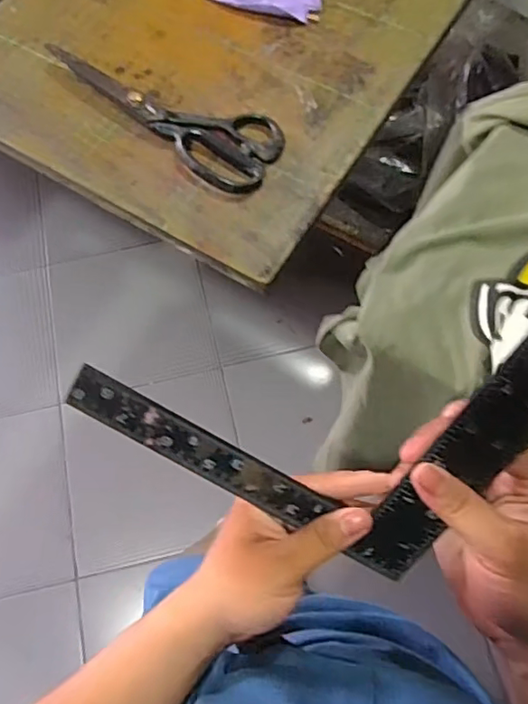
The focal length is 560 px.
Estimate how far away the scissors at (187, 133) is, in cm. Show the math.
Edge pixels: (55, 56), (283, 133)
Real size across the view ≈ 20.8 cm
Apparent size = √((283 - 55)² + (133 - 56)²) = 241 px
Depth = focal length × real size / apparent size = 560 × 20.8 / 241 = 48.3 cm
